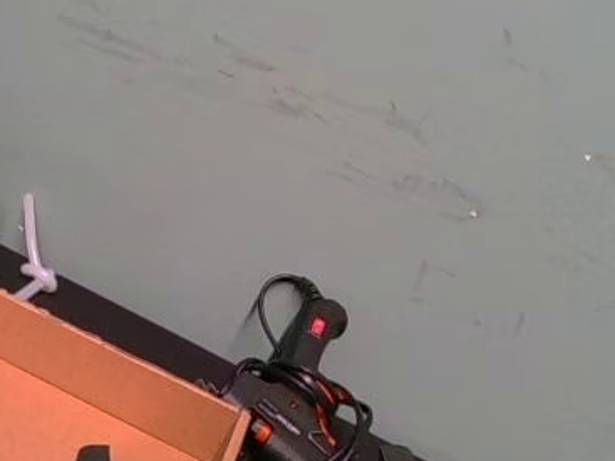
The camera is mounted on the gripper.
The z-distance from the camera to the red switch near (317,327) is 39 centimeters.
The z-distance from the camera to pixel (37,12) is 39 centimeters.
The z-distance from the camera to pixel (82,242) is 43 centimeters.
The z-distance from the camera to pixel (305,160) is 39 centimeters.
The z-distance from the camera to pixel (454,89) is 37 centimeters.
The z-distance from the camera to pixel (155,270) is 43 centimeters.
